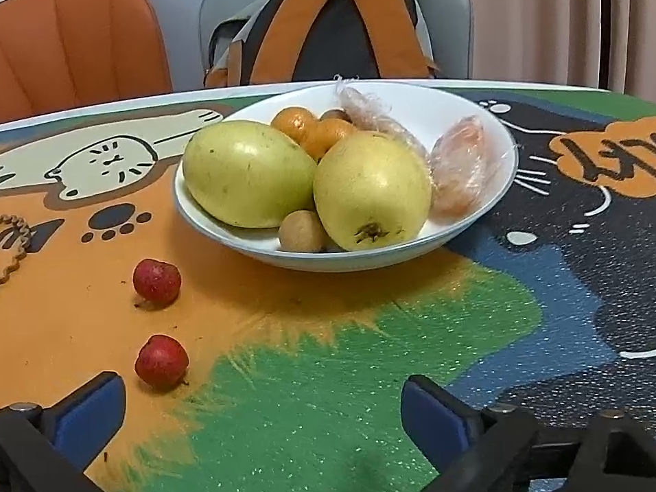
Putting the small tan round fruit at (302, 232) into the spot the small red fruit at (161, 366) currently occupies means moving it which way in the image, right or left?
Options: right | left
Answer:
left
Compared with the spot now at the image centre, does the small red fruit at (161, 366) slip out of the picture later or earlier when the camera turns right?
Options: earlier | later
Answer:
earlier
